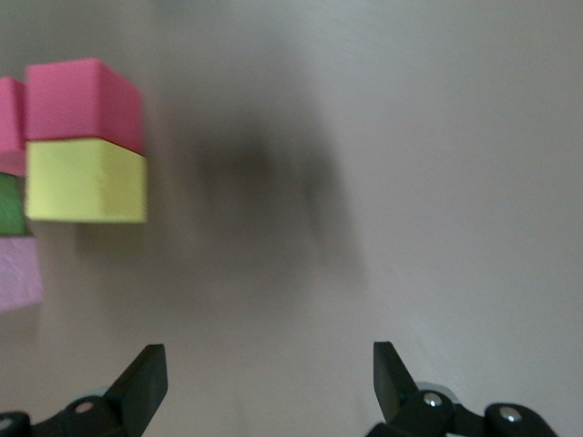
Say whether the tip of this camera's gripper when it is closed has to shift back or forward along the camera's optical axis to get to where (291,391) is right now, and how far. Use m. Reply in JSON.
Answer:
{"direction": "forward", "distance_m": 0.122}

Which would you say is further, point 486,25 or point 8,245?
point 8,245

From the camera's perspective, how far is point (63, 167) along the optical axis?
10.27 inches

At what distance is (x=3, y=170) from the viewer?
31.3 centimetres

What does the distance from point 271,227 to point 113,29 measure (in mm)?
248

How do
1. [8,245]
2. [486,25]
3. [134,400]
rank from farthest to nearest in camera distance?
[8,245] > [486,25] > [134,400]

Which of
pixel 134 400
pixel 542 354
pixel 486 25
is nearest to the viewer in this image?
pixel 134 400

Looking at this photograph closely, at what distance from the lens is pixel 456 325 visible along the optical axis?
271 mm

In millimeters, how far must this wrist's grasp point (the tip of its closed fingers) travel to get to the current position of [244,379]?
151

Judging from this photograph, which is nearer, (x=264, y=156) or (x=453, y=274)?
(x=453, y=274)

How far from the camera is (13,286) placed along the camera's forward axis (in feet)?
0.996

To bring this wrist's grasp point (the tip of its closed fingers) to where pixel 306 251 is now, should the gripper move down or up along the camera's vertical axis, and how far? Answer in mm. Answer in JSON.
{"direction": "up", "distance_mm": 34}

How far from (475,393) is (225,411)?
20.0 centimetres

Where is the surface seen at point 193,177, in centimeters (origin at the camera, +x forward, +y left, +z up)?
(31.2, 8.9, 3.7)

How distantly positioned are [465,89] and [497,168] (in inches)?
2.70

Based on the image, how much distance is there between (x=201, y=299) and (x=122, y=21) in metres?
0.275

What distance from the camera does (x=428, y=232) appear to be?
278 millimetres

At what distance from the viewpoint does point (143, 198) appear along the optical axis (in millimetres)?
314

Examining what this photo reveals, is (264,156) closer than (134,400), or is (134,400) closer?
(134,400)

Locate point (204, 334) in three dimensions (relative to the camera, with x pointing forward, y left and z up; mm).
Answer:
(300, 76, -98)

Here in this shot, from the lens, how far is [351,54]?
29.7 centimetres

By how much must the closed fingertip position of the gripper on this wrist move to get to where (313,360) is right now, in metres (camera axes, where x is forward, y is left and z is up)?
(0.121, -0.027, -0.055)

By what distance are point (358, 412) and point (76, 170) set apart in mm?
285

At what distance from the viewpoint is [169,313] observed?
0.306m

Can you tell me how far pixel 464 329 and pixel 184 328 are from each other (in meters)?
0.228

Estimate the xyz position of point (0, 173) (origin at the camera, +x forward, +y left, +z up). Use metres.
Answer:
(0.322, 0.270, 0.043)

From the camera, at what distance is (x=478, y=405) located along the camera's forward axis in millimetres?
264
